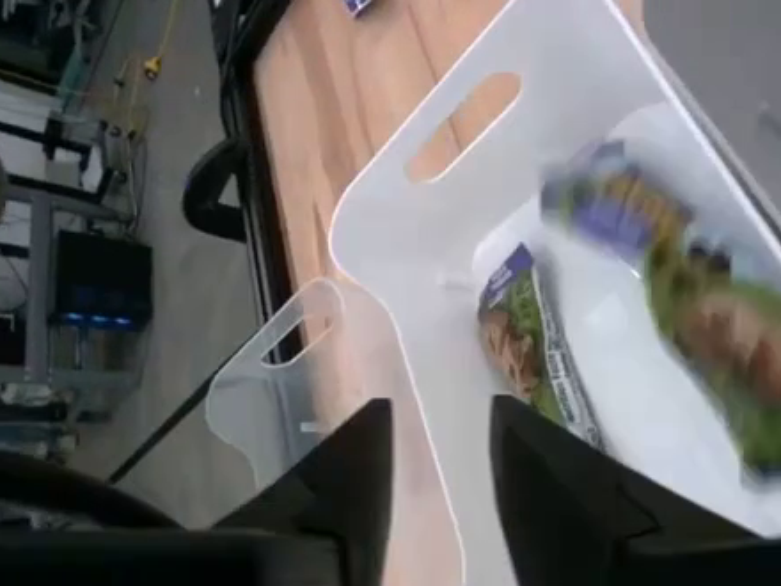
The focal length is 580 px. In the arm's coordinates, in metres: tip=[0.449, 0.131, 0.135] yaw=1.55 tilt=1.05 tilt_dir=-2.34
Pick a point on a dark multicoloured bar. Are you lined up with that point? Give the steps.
Dark multicoloured bar: pixel (531, 347)
Spot straight below the gripper: (733, 451)
Gap right in the picture ≈ -0.065 m
Gap up in the picture ≈ 0.045 m
Picture right, in the arm's axes = (cos(yaw), sin(yaw)) = (cos(1.55), sin(1.55)) = (0.021, 1.000)
Picture up, in the arm's axes = (-sin(yaw), cos(yaw)) = (-1.000, 0.021)
Move = gap right × picture right + gap up × picture up = -0.065 × (0.021, 1.000) + 0.045 × (-1.000, 0.021) = (-0.046, -0.064) m
New position = tip + move = (0.449, 0.131) + (-0.046, -0.064) = (0.403, 0.067) m
Distance to move = √((-0.046)² + (-0.064)²) = 0.079 m
Lined up (within 0.02 m)? 0.079 ≥ 0.02, so no
